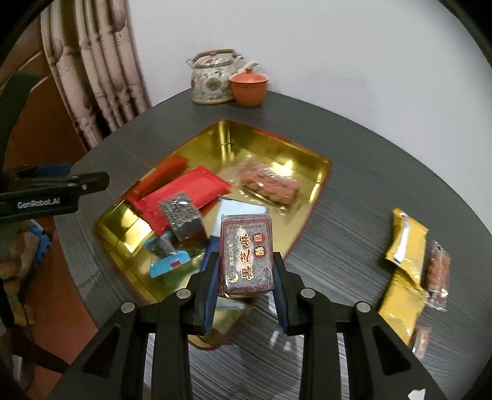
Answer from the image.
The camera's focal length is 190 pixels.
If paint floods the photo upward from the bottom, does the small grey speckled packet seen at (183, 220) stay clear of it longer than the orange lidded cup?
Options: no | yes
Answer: no
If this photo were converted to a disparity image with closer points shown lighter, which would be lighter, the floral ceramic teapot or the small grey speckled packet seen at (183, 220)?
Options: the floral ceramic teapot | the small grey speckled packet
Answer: the small grey speckled packet
